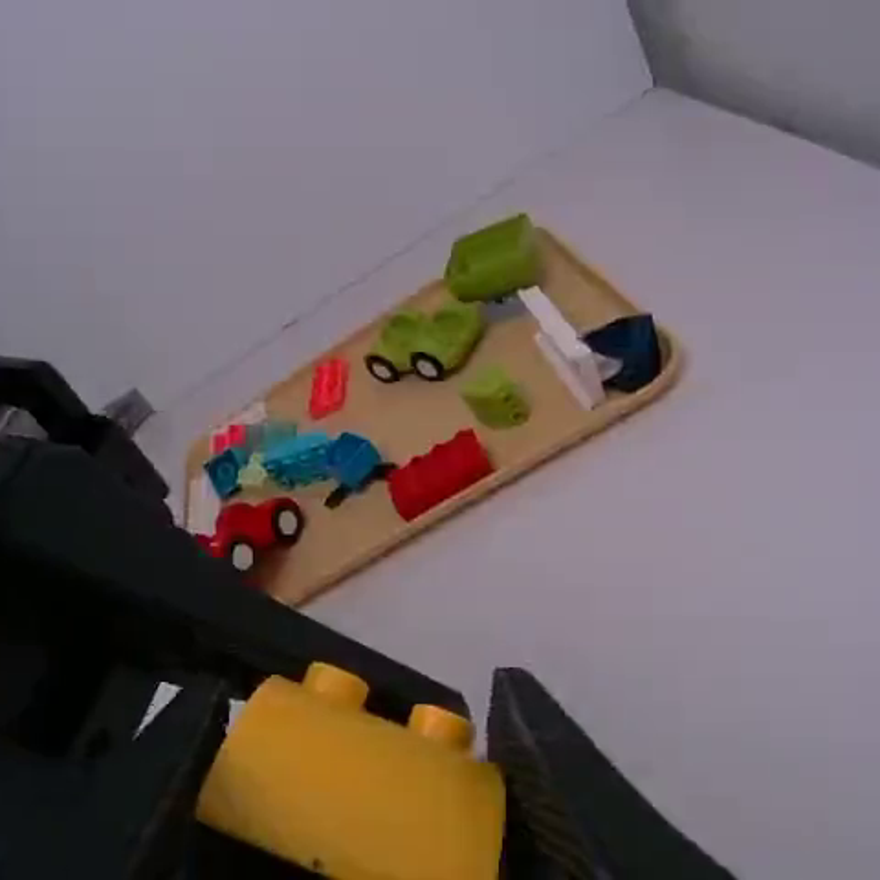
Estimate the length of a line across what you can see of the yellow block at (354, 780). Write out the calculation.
Real size ≈ 3.3 cm
Opposite edges: (228, 732), (504, 838)
Apparent size = √((504 - 228)² + (838 - 732)²) = 296 px
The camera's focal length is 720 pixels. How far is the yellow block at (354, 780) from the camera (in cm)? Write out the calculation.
Depth = focal length × real size / apparent size = 720 × 3.3 / 296 = 8.0 cm
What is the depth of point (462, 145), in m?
0.708
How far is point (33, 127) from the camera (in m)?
0.651
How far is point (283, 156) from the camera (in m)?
0.693
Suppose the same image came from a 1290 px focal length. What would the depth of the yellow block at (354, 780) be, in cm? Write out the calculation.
Depth = focal length × real size / apparent size = 1290 × 3.3 / 296 = 14.4 cm
